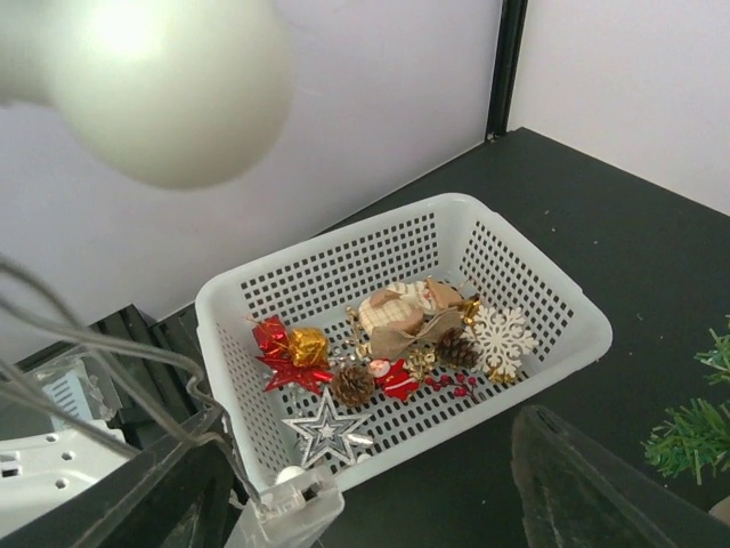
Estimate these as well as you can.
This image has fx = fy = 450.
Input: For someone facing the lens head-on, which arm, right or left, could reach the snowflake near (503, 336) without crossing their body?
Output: left
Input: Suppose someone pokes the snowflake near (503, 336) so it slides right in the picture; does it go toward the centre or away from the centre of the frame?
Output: away from the centre
